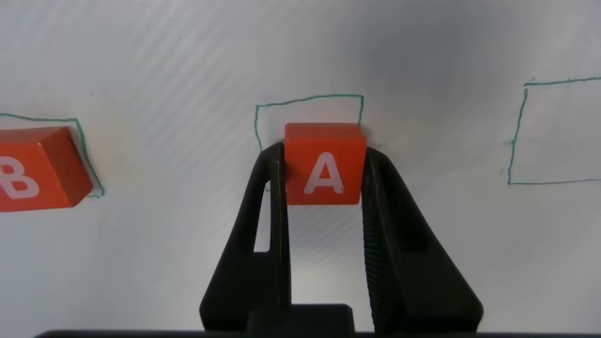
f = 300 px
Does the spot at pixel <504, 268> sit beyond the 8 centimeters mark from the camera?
Yep.
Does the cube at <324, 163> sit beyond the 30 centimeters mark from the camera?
Nope.
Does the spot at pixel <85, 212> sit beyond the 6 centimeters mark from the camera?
Yep.
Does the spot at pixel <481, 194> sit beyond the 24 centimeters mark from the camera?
Nope.
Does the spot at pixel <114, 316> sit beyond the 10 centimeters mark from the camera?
Yep.
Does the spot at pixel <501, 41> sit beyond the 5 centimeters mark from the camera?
Yep.
